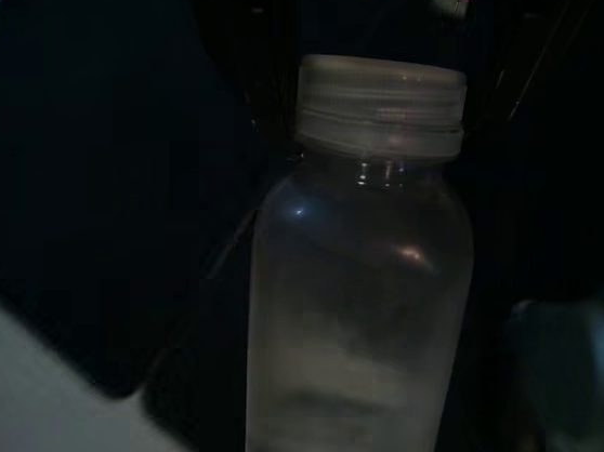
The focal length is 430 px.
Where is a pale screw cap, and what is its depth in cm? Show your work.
Position in the image: (381, 107)
Endpoints: (296, 103), (461, 118)
Span in pixels = √((461 - 296)² + (118 - 103)²) = 166 px
True span ≈ 3.3 cm
Distance from the camera = focal length · true span / span in pixels = 430 · 3.3 / 166 = 8.5 cm
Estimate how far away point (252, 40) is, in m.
0.072
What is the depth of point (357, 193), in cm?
9.0
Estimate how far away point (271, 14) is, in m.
0.069
